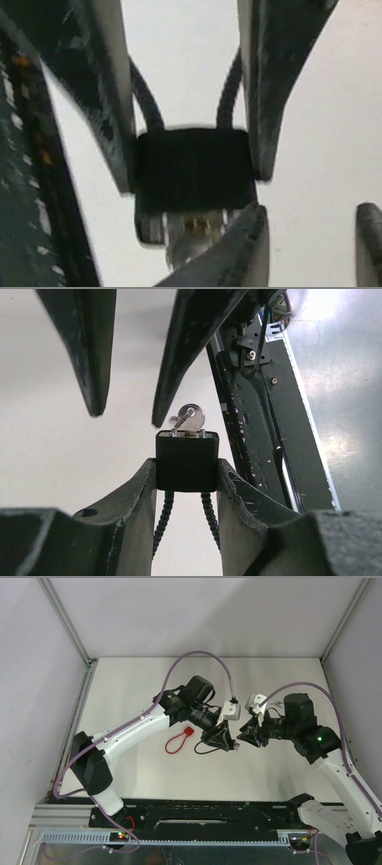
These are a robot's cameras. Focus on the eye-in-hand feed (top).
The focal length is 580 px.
In this picture, how far from the camera is the key at (189, 233)? Tell me briefly.
Estimated at 158 millimeters.
how far is pixel (43, 14) from the key at (189, 233) in real life
Tell me briefly.
About 69 millimeters, straight-line.
Along the viewing direction, how far away is pixel (59, 162)? Tell me briefly.
Around 435 millimeters.
Is distance camera to pixel (118, 232) smaller than 220 millimeters?
no
Pixel (328, 106) — depth? Tell me briefly.
395 millimeters.
Give me the direct distance from pixel (349, 253) to pixel (118, 232). Tell me briefly.
Straight line: 156 millimeters.
Guess how far pixel (350, 18) is from the lens. Tell me briefly.
Depth: 408 millimeters.
What's the distance from my viewpoint to pixel (349, 253)? Tell me briefly.
367 millimeters from the camera.
